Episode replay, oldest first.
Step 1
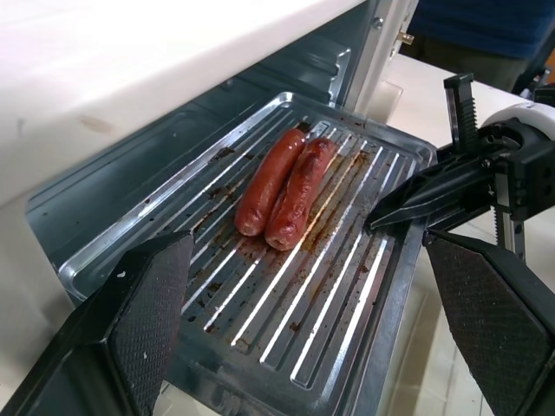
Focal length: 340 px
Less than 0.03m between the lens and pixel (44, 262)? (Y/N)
N.
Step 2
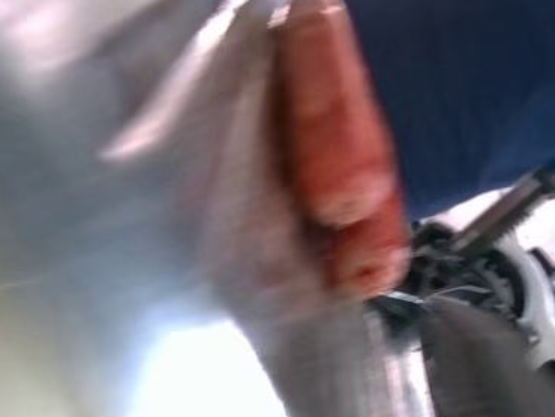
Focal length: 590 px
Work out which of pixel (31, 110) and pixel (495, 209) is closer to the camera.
Pixel (31, 110).
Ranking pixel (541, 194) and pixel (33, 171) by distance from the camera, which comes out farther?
Pixel (541, 194).
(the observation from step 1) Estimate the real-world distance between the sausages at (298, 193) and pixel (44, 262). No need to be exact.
About 0.14m.
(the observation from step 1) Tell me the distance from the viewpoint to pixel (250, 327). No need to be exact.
About 0.16m.
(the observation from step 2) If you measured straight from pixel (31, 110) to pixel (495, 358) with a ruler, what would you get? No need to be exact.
About 0.08m.
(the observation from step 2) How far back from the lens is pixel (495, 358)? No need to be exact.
About 0.08m.
